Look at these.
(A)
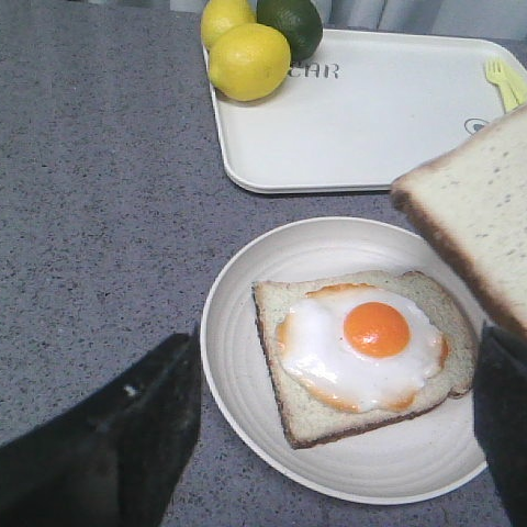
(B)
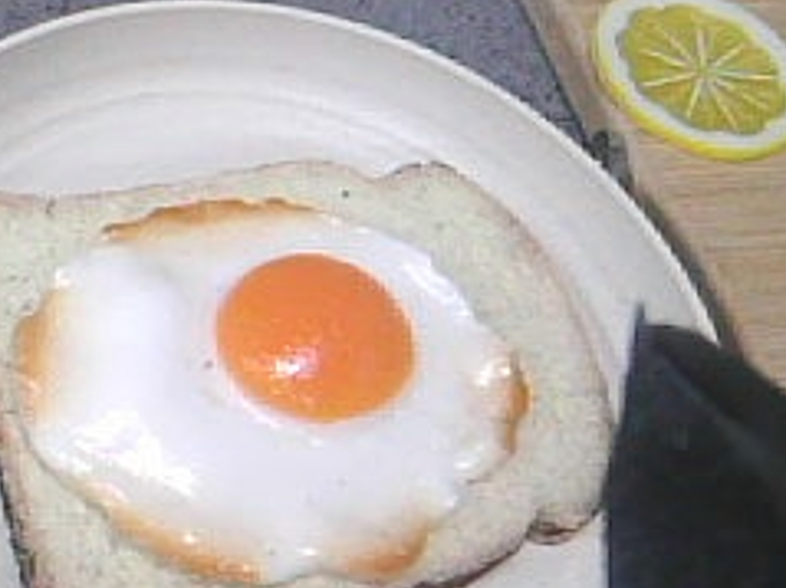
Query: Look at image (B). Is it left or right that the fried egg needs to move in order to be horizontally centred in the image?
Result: right
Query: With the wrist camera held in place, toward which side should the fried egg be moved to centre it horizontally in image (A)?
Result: left
